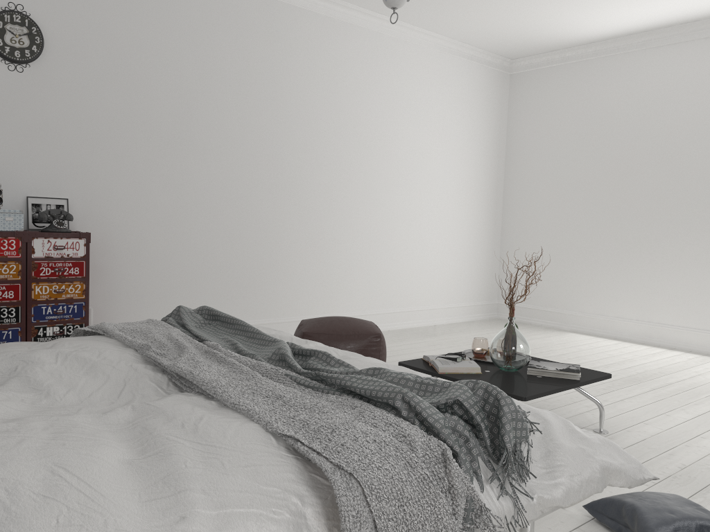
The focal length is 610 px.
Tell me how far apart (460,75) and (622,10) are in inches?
69.5

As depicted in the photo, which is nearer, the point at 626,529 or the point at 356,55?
the point at 626,529

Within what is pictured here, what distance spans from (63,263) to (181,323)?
4.91ft

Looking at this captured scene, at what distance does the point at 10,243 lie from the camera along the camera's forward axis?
12.2 feet

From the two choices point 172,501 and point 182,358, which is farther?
point 182,358

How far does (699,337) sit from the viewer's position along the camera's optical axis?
18.7ft

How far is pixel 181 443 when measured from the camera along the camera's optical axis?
138 cm

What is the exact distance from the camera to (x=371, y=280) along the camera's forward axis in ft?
19.9

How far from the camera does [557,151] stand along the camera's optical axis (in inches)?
267

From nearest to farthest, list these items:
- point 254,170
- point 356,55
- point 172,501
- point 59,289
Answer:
point 172,501, point 59,289, point 254,170, point 356,55

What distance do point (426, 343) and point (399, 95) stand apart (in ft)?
8.08

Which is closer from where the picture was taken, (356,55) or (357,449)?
(357,449)

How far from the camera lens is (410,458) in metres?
1.36

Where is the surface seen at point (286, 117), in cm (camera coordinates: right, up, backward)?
(-59, 127, -526)

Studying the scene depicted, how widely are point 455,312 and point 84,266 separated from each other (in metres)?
4.13

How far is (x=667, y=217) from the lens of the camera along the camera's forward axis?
5.90 m

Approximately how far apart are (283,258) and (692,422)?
10.8 ft

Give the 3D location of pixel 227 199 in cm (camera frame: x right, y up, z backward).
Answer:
(-103, 54, -495)

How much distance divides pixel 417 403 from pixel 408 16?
504cm

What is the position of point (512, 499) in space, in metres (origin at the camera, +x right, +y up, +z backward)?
(0.39, -0.58, -1.54)

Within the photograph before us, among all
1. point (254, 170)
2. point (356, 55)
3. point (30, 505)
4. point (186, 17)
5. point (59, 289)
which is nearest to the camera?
point (30, 505)

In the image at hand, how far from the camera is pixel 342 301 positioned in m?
5.82

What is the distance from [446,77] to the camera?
6.52 meters
